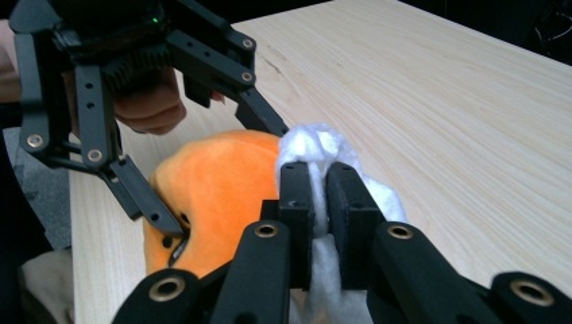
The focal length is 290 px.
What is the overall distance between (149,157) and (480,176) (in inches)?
12.33

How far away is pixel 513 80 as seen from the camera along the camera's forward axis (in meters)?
0.37

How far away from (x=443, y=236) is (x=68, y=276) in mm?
355

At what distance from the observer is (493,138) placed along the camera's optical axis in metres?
0.30

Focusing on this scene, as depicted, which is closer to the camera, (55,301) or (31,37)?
(31,37)

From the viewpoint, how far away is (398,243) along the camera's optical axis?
0.06 metres

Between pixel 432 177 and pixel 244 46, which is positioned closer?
pixel 244 46

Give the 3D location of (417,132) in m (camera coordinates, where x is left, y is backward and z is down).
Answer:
(-0.138, -0.305, -0.030)

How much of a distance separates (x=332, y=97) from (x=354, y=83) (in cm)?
4.5

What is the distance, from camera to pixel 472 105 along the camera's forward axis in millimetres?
334

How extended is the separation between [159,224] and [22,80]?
8.4 centimetres

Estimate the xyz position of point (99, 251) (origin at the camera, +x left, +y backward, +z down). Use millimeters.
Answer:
(141, -221, 68)

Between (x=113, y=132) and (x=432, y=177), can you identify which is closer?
(x=113, y=132)

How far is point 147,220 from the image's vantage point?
0.389 feet

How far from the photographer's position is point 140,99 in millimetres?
179

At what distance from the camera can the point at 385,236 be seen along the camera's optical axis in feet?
0.21

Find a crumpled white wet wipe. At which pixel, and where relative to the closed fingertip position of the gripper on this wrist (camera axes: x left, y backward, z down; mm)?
(317, 150), offset (-3, 8, -11)

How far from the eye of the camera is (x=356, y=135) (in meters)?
0.30
